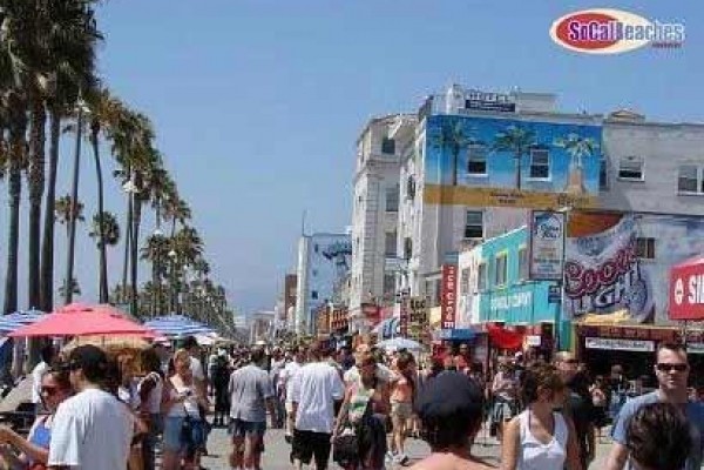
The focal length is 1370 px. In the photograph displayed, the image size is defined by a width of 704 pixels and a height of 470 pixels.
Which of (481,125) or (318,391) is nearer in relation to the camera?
(318,391)

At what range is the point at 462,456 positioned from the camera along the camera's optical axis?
4496mm

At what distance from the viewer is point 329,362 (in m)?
16.6

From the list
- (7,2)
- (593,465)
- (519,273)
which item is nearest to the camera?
(593,465)

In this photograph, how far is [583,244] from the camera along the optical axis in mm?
38562

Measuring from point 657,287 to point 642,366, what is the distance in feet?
9.59

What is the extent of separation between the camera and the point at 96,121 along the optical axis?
5034cm

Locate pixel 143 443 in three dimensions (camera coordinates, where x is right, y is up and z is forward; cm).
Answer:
(-190, -190, 1251)

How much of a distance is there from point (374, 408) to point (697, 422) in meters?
7.12

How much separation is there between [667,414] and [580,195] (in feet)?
200

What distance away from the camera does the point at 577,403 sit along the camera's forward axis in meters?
11.5

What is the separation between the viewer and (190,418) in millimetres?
15508

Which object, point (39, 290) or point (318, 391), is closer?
point (318, 391)

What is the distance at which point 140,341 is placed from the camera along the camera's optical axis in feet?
61.4

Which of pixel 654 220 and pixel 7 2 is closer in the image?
pixel 7 2

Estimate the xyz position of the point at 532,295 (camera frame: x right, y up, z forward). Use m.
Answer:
(5.70, -1.91, 43.34)

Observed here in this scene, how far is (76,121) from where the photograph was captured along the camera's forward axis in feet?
135

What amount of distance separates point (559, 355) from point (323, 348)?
6.42m

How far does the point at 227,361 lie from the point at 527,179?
34.5 m

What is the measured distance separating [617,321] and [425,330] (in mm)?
22827

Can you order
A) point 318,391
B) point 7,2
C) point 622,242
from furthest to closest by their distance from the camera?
point 622,242 → point 7,2 → point 318,391

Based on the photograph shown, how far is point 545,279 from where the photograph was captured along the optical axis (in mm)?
38375

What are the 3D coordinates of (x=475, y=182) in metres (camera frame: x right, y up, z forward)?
(5.87, 2.48, 64.94)
